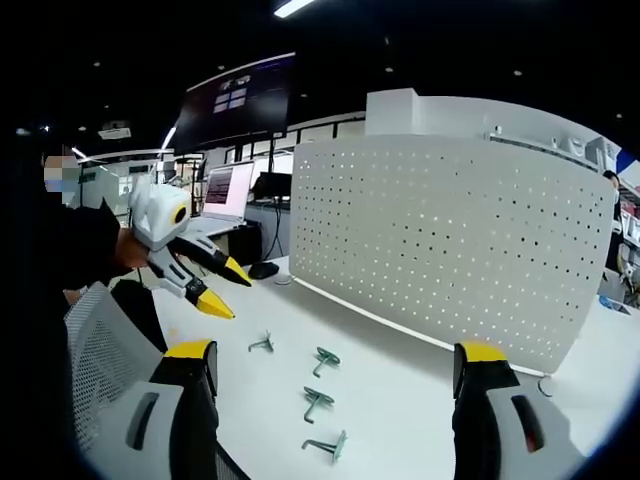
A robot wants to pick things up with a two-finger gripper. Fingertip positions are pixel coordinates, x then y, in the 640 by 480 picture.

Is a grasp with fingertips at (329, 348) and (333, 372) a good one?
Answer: Yes

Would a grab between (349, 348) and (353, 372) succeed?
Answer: No

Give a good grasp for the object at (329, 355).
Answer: [[323, 344], [328, 374]]

